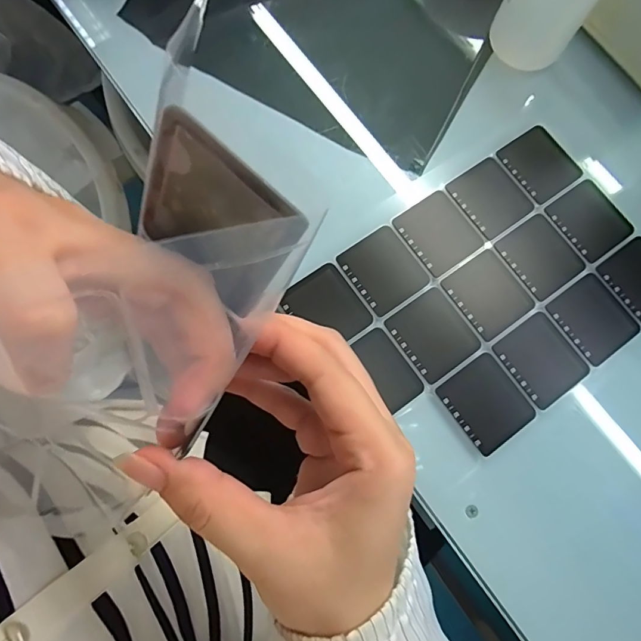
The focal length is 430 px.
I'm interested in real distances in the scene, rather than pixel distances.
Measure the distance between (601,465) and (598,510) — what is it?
6.1cm

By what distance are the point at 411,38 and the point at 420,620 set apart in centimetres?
57.1

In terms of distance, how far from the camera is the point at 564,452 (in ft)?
2.149

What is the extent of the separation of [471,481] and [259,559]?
27.00 inches

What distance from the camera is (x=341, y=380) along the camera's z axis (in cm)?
15.9

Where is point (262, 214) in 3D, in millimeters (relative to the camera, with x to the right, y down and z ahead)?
(-16, -30, 121)

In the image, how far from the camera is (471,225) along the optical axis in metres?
0.330

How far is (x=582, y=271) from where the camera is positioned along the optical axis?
1.066ft

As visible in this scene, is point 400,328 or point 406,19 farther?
point 406,19

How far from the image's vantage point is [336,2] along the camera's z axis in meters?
0.475

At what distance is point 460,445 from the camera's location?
29.1cm

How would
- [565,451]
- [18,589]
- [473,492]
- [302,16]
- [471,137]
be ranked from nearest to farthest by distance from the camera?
[18,589] < [471,137] < [302,16] < [565,451] < [473,492]

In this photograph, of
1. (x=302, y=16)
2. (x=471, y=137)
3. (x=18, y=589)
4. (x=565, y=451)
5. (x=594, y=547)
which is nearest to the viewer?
(x=18, y=589)

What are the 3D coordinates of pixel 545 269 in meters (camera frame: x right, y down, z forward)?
(0.170, -0.038, 0.325)

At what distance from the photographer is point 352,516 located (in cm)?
14.9

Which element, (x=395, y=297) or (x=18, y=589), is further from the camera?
(x=395, y=297)

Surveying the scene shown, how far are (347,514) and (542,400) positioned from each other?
21.0 centimetres

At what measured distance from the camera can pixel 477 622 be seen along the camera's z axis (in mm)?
886

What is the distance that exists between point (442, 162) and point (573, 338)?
0.167m

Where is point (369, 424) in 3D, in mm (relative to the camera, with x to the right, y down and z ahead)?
(18, 38, 155)

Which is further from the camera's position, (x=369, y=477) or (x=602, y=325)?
(x=602, y=325)

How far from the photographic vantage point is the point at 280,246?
0.126 m

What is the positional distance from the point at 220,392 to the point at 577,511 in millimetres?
657
